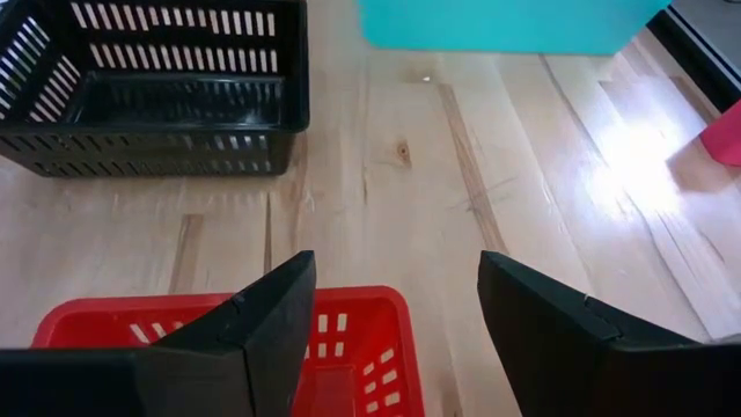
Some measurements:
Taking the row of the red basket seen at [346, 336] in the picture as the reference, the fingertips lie above it.
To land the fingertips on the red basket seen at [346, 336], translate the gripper 1.9 centimetres to the left, 4.5 centimetres down and 2.6 centimetres forward.
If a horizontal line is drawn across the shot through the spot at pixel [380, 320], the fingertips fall above it.
